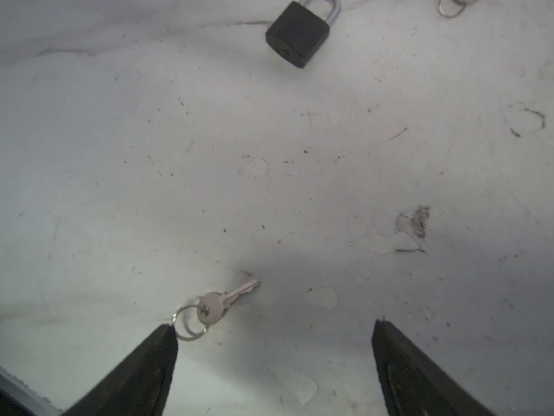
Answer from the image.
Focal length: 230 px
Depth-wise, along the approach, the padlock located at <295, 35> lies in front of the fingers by 115 mm.
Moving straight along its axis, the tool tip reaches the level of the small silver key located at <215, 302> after 37 mm.
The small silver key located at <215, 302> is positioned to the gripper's left.
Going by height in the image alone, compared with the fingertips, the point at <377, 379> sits lower.
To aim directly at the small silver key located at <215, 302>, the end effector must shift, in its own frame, down.
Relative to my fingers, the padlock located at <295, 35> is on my right.
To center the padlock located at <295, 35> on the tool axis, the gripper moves 17 mm to the right and 109 mm up.
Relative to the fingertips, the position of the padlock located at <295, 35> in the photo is higher.
